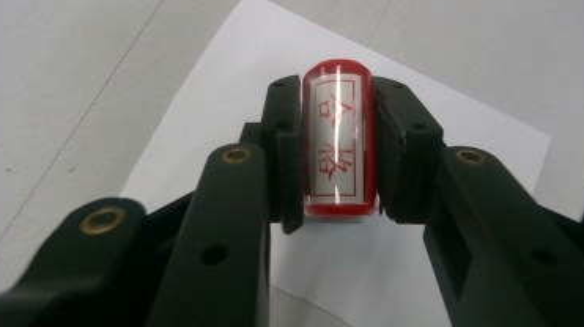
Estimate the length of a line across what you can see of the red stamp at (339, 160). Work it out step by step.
Real size: about 4.7 cm
Endpoints: (339, 60), (339, 216)
Apparent size = 216 - 60 = 156 px
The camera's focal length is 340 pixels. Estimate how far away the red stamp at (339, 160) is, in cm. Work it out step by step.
Distance from the camera = focal length * real size / apparent size = 340 * 4.7 / 156 = 10.2 cm
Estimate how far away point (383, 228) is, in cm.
13.2
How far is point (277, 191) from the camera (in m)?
0.089
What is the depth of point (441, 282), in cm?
7.8
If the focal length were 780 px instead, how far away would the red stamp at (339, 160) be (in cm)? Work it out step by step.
Distance from the camera = focal length * real size / apparent size = 780 * 4.7 / 156 = 23.5 cm
